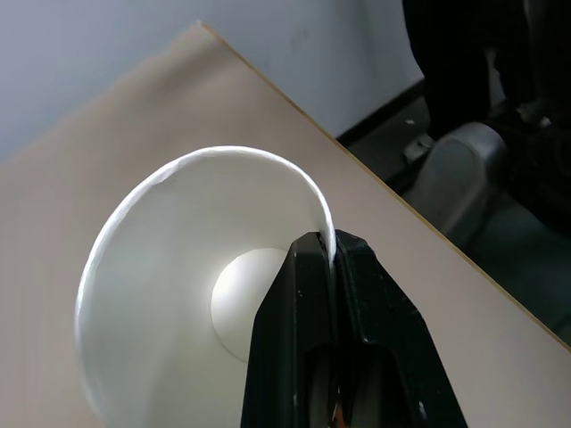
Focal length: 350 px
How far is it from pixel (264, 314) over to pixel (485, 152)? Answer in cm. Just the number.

39.3

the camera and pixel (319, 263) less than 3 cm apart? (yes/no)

no

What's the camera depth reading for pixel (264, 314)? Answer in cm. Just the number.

6.5

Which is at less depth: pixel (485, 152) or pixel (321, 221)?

pixel (321, 221)

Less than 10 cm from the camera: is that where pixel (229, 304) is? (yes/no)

no

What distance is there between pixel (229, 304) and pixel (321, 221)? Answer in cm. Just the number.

7.1

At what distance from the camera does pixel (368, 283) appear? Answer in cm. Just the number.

6.8

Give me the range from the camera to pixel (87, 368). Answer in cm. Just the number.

7.9

